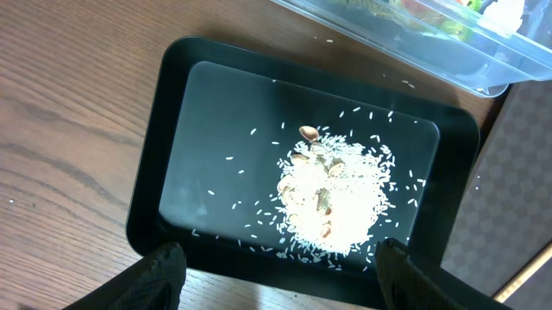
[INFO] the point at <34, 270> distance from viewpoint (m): 0.270
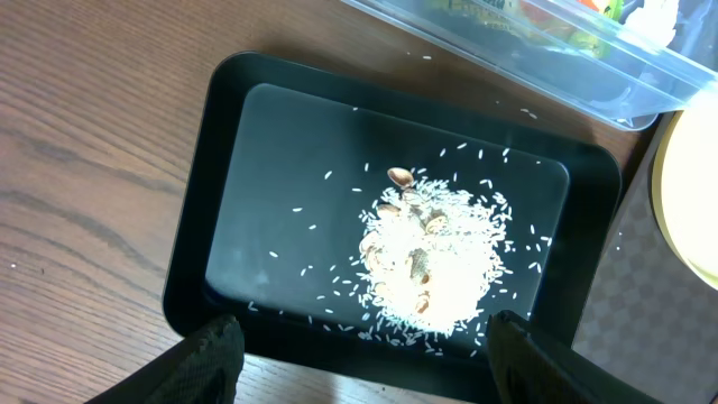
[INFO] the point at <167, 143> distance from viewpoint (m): 0.261
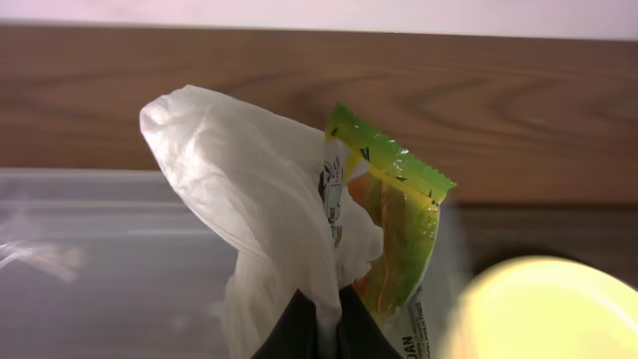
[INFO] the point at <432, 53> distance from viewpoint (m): 0.358
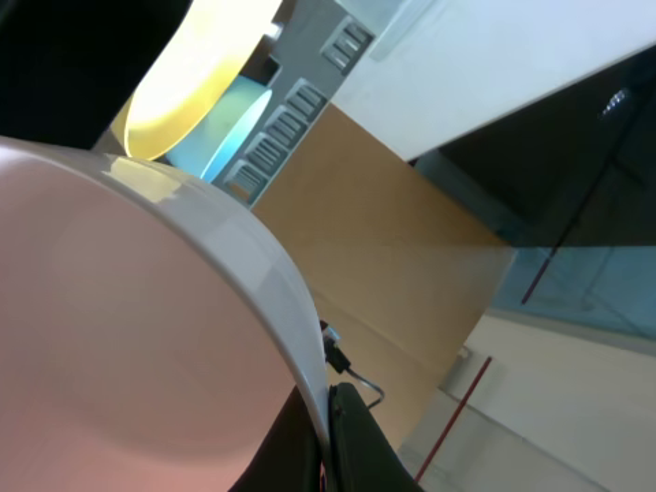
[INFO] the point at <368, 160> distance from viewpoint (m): 1.145
